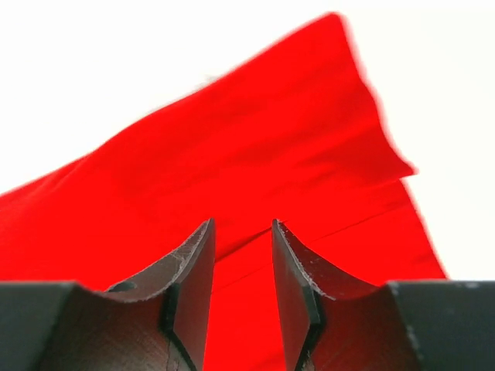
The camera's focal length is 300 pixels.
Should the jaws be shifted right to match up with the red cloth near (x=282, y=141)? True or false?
True.

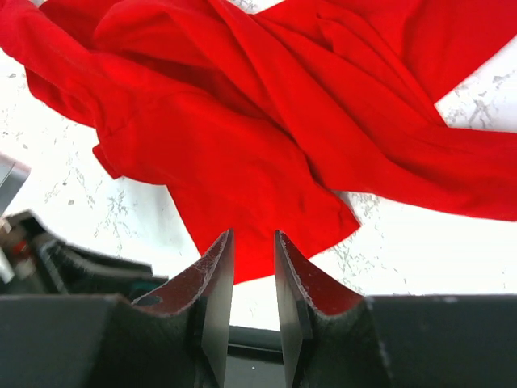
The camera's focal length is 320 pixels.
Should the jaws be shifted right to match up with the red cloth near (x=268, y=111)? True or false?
True.

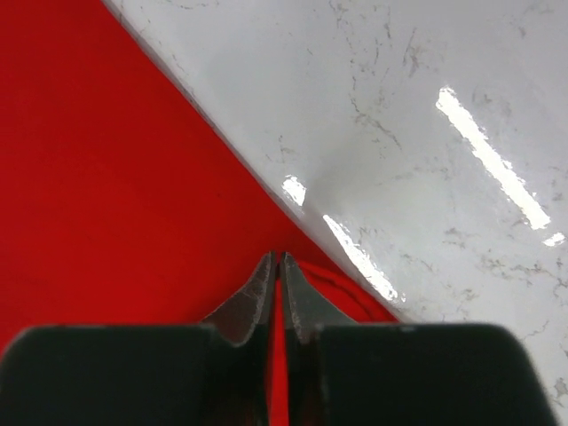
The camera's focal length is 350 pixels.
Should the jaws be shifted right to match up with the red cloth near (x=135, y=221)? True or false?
False.

